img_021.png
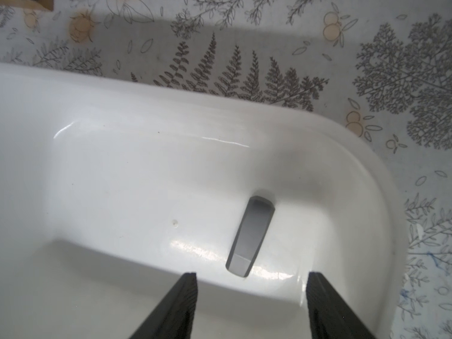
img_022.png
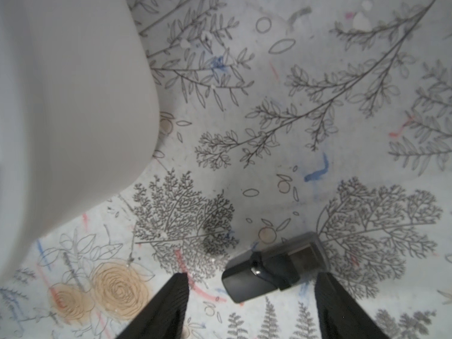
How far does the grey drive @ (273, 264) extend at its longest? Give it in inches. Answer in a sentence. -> Taking its longest dimension, the grey drive @ (273, 264) measures about 2.1 inches.
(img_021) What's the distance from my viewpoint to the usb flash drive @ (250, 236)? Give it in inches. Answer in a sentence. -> The distance from the camera to the usb flash drive @ (250, 236) is 5.7 inches.
